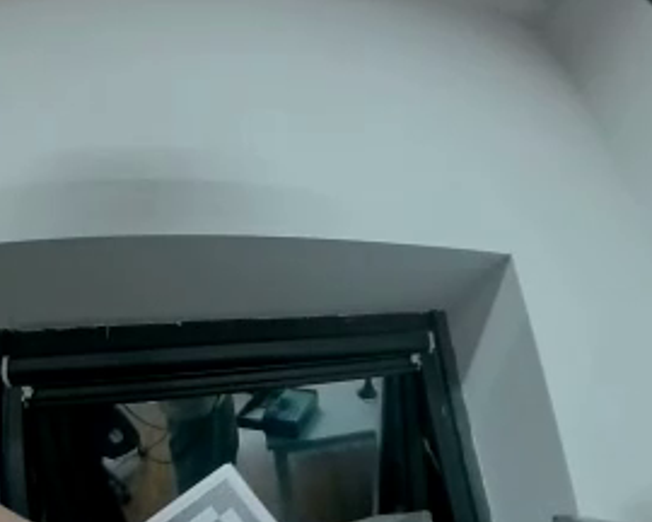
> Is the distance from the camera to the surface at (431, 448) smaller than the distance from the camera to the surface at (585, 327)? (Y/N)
N.
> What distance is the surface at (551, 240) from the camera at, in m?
0.635
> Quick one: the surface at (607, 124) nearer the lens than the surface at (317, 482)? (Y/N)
Y.
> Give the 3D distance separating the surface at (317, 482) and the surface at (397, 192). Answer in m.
1.437
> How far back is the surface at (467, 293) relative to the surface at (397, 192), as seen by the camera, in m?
0.124
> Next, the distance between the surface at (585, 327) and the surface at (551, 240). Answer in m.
0.194
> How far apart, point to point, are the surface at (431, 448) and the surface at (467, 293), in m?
0.371
